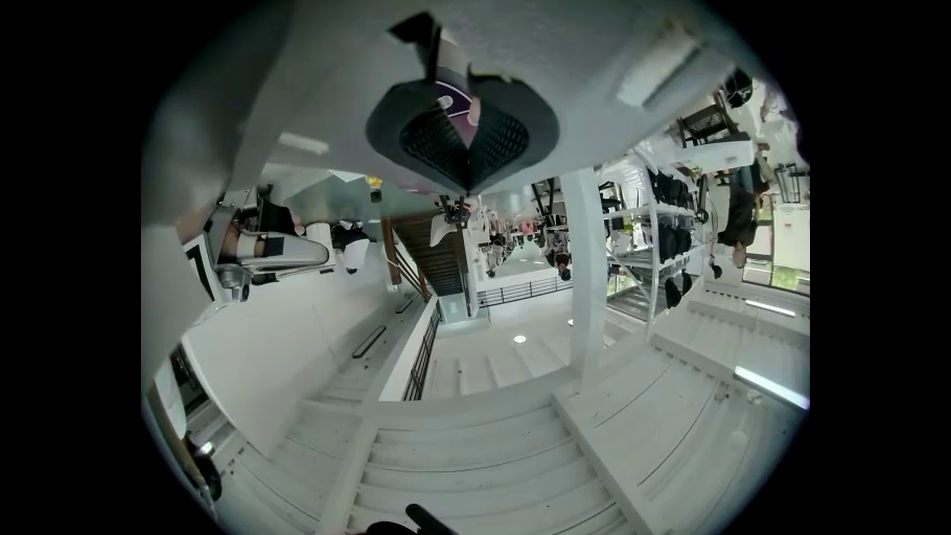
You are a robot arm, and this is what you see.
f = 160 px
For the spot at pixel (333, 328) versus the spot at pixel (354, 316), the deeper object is the spot at pixel (354, 316).
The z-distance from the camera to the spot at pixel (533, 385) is 1.4 meters.
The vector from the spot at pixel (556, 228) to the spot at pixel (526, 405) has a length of 2.4 meters.
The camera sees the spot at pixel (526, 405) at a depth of 1.3 meters.
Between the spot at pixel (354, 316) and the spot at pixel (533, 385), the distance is 3.5 meters.
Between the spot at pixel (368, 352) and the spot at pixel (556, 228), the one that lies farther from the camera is the spot at pixel (368, 352).
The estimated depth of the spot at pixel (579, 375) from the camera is 1.3 meters.
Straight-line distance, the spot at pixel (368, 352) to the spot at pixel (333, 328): 0.9 meters.
